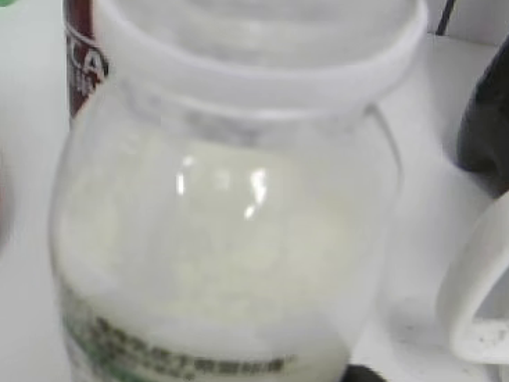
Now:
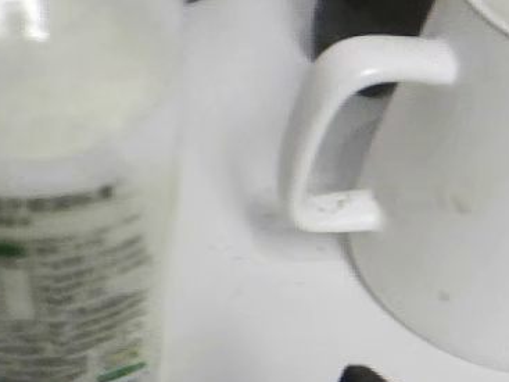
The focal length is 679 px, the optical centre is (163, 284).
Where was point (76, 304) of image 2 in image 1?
out of view
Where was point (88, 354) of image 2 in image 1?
out of view
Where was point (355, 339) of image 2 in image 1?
out of view
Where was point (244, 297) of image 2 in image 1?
out of view
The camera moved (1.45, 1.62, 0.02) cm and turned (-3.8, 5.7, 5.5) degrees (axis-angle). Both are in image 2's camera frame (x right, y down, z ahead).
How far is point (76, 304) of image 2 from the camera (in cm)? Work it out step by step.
Same point in image 1: out of view, so can't triangulate
Depth by eye ~ 11.0 cm
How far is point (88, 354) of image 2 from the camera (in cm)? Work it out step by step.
Same point in image 1: out of view, so can't triangulate
Depth by eye ~ 12.1 cm
